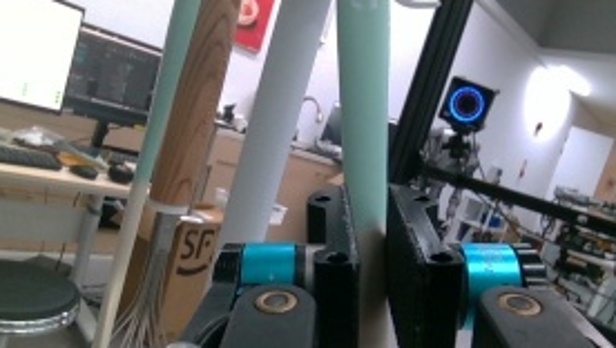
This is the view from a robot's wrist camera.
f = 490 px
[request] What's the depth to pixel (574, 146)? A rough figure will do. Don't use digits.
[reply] Five hundred ninety centimetres.
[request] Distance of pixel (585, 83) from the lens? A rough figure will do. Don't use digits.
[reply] Six hundred twenty-two centimetres.
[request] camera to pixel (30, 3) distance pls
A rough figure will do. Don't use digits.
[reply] One hundred fifty-three centimetres.
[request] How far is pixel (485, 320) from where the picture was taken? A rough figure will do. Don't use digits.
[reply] Seven centimetres.
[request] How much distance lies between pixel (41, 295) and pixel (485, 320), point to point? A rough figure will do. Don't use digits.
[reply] One hundred thirty-two centimetres.
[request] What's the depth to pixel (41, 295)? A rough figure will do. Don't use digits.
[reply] One hundred seventeen centimetres.
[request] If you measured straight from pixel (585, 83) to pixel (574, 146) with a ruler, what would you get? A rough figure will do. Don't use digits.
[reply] Ninety-three centimetres.
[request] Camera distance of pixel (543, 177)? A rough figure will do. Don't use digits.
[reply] Six hundred twenty-nine centimetres.
